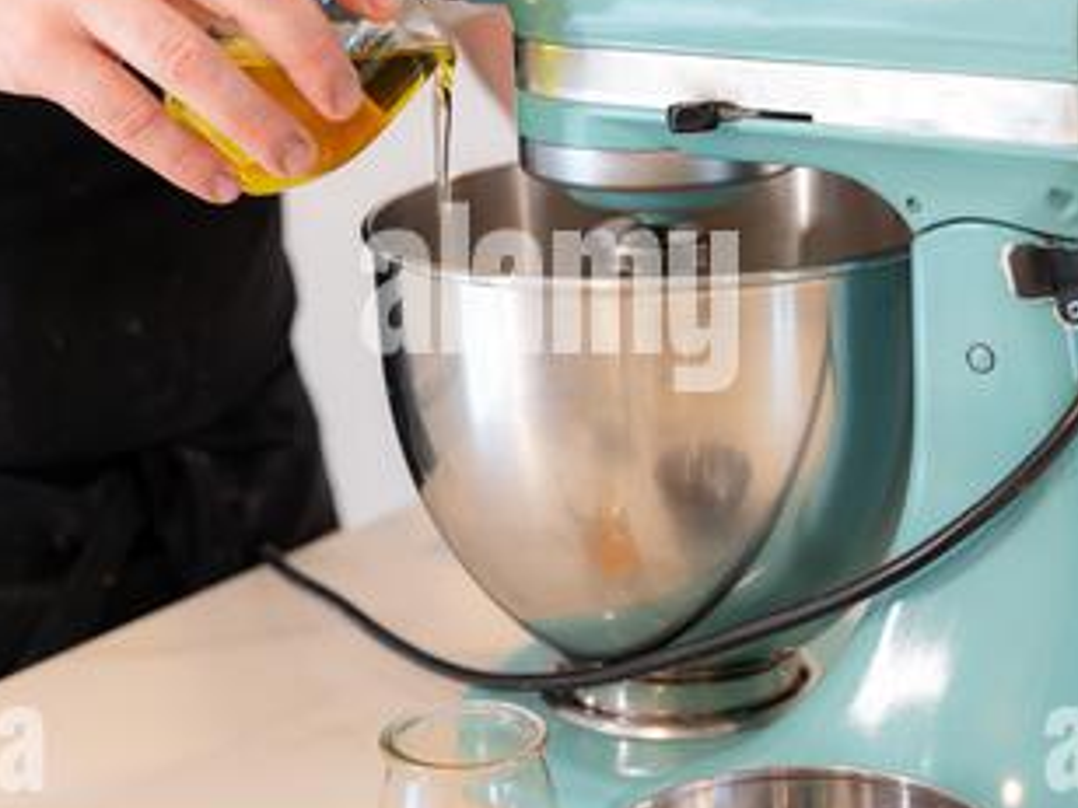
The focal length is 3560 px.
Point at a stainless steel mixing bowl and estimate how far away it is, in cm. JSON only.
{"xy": [645, 414], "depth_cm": 134.5}
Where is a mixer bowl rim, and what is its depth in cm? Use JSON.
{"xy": [635, 285], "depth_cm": 131.9}
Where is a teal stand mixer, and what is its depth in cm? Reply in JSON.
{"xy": [869, 316], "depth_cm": 136.3}
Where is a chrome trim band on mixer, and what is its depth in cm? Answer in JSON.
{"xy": [820, 96], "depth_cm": 128.7}
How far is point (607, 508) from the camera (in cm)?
136.2
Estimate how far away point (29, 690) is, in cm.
149.6
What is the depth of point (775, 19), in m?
1.286
